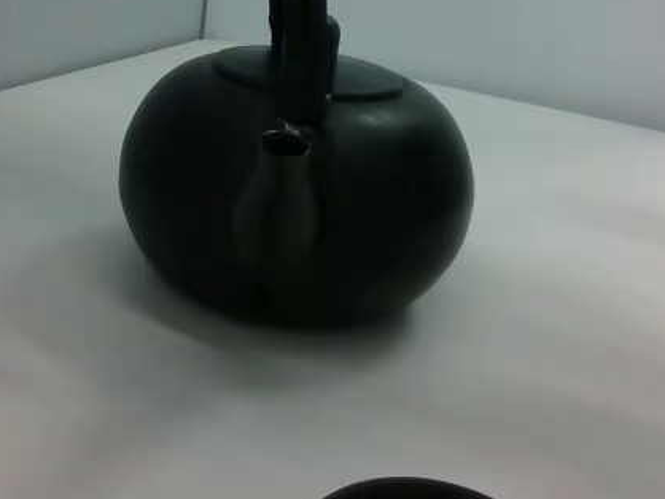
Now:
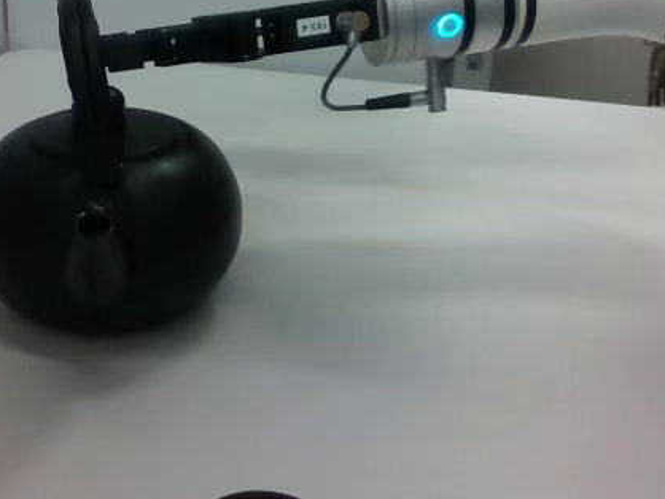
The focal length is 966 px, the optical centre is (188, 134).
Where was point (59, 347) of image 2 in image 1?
[209, 328]
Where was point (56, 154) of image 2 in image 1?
[244, 80]
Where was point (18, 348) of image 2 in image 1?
[158, 319]
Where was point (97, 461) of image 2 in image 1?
[240, 475]
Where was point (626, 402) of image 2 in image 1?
out of view
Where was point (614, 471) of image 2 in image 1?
out of view
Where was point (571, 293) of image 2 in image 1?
out of view
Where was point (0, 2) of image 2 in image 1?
out of view
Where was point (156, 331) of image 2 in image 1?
[336, 334]
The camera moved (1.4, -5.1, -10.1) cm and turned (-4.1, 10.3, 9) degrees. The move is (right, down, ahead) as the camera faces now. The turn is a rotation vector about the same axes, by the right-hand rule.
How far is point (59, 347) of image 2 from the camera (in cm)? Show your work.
In image 1: (209, 328)
Lens distortion: small
With the camera's turn undone = (209, 328) rotated by (4.1, -10.3, -9) degrees = (60, 267)
Shift in y = 267 − 347 = -80 px
Pixels from centre = 267 − 134 = 133 px
Depth = (focal length × move down − pixels from centre × move ahead) / shift = (966 × (-5.1) − 133 × (-10.1)) / (-80) = (-4926.6 − (-1343.3)) / (-80) = -3583.3 / (-80) = 44.8 cm
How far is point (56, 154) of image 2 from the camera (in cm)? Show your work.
In image 1: (244, 80)
Lens distortion: small
With the camera's turn undone = (244, 80) rotated by (4.1, -10.3, -9) degrees = (55, 15)
Shift in y = 15 − 154 = -139 px
Pixels from centre = 15 − 134 = -119 px
Depth = (focal length × move down − pixels from centre × move ahead) / shift = (966 × (-5.1) − (-119) × (-10.1)) / (-139) = (-4926.6 − 1201.9) / (-139) = -6128.5 / (-139) = 44.1 cm
